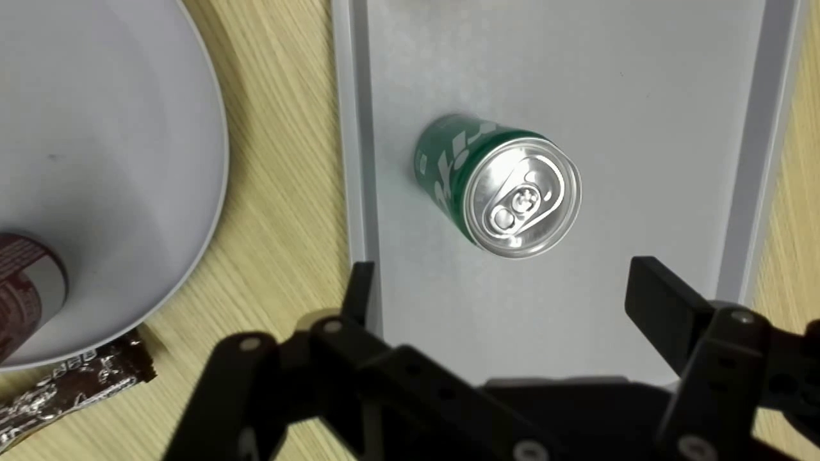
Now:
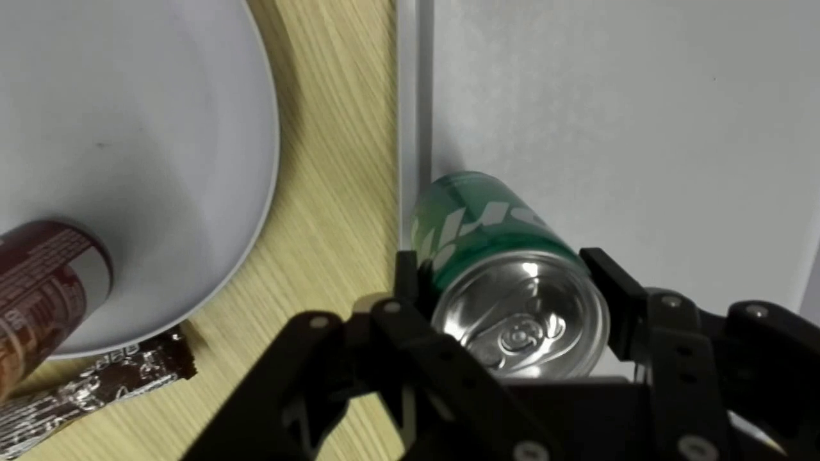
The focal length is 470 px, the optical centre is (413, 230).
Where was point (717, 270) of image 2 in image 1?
[642, 249]
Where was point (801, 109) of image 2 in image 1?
[699, 101]
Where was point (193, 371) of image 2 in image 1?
[152, 374]
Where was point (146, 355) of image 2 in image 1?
[104, 360]
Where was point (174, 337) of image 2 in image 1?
[132, 342]
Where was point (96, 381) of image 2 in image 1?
[53, 389]
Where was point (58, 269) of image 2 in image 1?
[12, 276]
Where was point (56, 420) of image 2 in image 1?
[13, 431]
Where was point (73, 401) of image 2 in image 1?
[29, 411]
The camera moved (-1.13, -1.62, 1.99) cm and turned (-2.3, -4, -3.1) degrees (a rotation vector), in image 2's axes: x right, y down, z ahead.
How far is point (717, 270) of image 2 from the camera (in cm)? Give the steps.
Same point in image 1: (642, 249)
Lens distortion: small
With the camera's turn undone = (642, 249) rotated by (2.3, 4, 3.1) degrees = (683, 244)
Shift in x = 683 - 717 = -34 px
Pixels from centre = 683 - 413 = 270 px
Depth = (focal length * move right - pixels from centre * move ahead) / shift = (470 * (-1.13) - 270 * 1.99) / (-34) = (-531.1 - 537.3) / (-34) = -1068.4 / (-34) = 31.4 cm
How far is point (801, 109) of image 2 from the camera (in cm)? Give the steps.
Same point in image 1: (699, 101)
Lens distortion: small
With the camera's turn undone = (699, 101) rotated by (2.3, 4, 3.1) degrees = (757, 91)
Shift in x = 757 - 801 = -44 px
Pixels from centre = 757 - 413 = 344 px
Depth = (focal length * move right - pixels from centre * move ahead) / shift = (470 * (-1.13) - 344 * 1.99) / (-44) = (-531.1 - 684.56) / (-44) = -1215.66 / (-44) = 27.6 cm
